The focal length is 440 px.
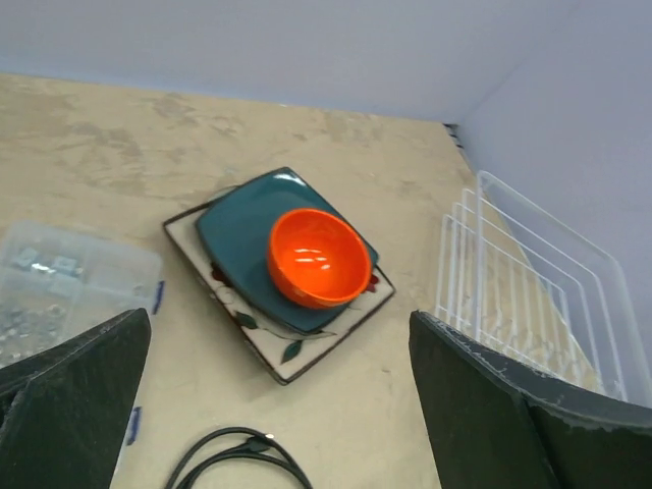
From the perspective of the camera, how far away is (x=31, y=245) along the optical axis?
1.200ft

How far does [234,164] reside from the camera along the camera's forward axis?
1.958 feet

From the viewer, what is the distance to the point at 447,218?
78.4cm

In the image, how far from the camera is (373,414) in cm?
50.7

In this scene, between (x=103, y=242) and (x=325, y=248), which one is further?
(x=325, y=248)

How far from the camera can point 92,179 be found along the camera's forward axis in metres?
0.48

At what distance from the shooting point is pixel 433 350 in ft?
0.40

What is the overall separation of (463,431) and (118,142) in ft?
1.75

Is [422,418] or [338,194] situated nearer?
[422,418]

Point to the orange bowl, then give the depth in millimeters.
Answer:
[317,255], 483 millimeters

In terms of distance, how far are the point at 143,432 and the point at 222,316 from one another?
0.14 m

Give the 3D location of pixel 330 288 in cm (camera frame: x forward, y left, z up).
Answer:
(46.3, -0.4, -4.6)

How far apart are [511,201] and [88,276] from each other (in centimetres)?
82.4

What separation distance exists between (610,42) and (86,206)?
2.836 ft

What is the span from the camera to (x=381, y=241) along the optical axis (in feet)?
2.19

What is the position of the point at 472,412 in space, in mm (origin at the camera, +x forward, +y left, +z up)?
(96, -31, -36)

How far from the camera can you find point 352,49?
2.284ft

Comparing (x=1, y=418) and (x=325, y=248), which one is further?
(x=325, y=248)
